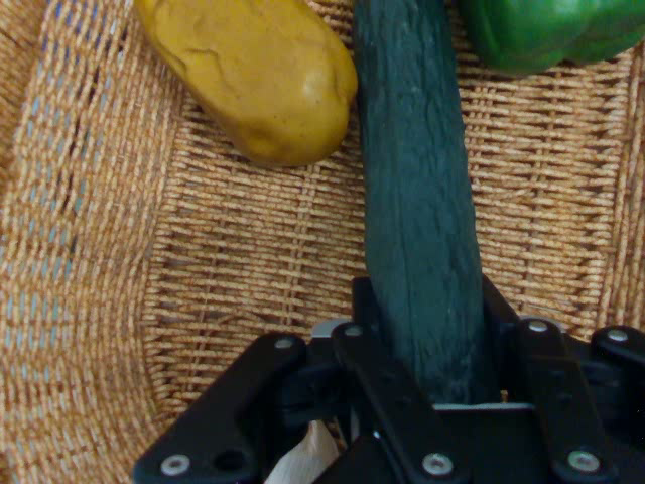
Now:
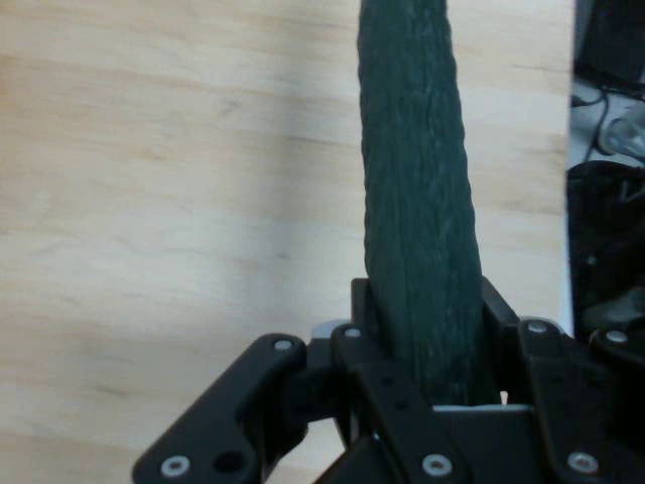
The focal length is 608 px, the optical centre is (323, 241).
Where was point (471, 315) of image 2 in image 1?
moved
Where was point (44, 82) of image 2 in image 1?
out of view
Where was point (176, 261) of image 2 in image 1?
out of view
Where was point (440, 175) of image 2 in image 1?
moved
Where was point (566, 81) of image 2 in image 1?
out of view
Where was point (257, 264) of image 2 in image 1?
out of view
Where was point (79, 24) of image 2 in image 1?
out of view
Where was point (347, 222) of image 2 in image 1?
out of view
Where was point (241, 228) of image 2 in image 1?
out of view
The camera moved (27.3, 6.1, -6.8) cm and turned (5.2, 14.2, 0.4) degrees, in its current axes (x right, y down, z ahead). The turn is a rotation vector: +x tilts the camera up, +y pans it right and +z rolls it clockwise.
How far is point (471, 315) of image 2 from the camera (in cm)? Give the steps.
Match in image 1: it moved, so can't triangulate
Depth by eye ≈ 16.2 cm
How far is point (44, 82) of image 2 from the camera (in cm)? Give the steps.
Match in image 1: out of view, so can't triangulate
Depth by eye ≈ 32.7 cm
